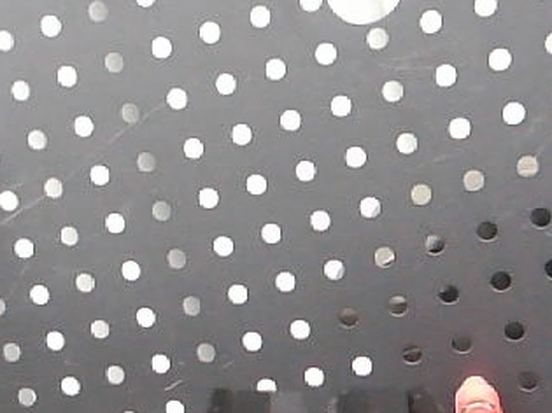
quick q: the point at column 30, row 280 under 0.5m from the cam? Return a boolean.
true
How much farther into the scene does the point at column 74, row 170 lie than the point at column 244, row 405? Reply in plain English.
The point at column 74, row 170 sits deeper in the scene than the point at column 244, row 405, by 0.176m.
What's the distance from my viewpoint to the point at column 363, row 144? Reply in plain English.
The point at column 363, row 144 has a depth from the camera of 0.260m.
